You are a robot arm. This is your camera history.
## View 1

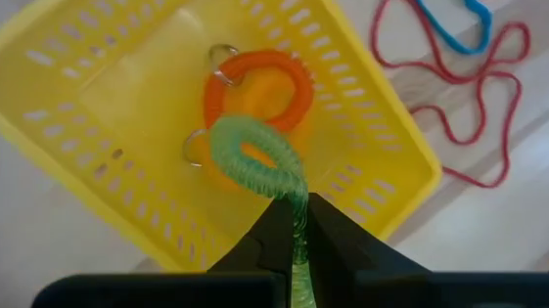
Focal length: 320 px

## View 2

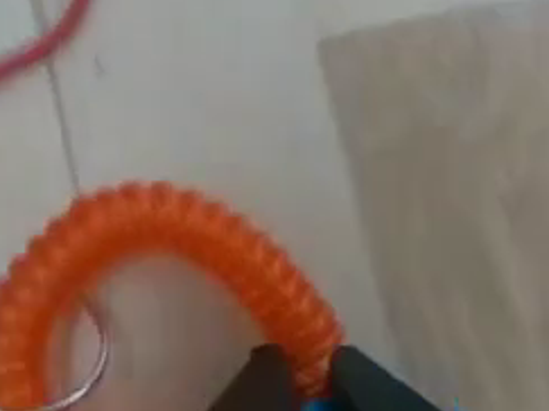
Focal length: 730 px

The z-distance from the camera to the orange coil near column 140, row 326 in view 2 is 0.109 m.
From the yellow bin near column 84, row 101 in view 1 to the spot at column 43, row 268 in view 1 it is 0.085 m.
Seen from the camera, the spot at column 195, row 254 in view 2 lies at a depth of 0.107 m.
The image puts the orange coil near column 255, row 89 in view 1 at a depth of 0.159 m.
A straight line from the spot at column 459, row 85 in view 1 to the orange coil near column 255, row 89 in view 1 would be 0.150 m long.
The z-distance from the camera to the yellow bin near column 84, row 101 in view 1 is 0.138 m.
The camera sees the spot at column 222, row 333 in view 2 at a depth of 0.111 m.
